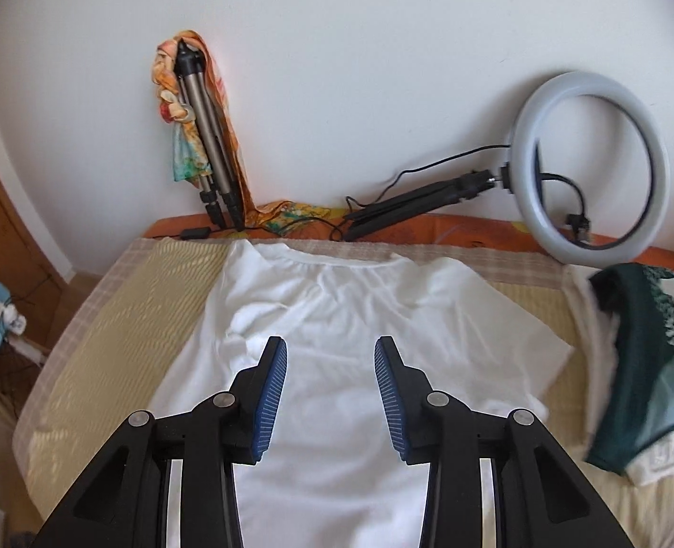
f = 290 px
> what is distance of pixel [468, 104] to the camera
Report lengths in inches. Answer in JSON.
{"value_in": 10.8}
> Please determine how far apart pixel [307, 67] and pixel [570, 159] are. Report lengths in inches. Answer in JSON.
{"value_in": 14.0}
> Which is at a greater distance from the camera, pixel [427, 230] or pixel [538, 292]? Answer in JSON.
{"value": "pixel [427, 230]"}
